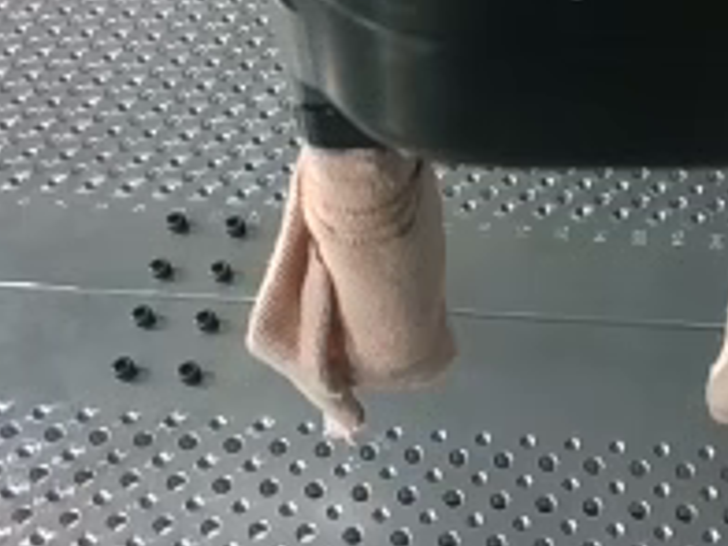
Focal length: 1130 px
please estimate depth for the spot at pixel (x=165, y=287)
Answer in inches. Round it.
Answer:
23 inches
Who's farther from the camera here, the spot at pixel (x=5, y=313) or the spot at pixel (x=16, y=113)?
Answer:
the spot at pixel (x=16, y=113)
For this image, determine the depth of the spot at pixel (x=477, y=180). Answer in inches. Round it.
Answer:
24 inches
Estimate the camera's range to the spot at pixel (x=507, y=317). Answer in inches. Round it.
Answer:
21 inches
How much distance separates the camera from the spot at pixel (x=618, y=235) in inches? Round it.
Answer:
22 inches
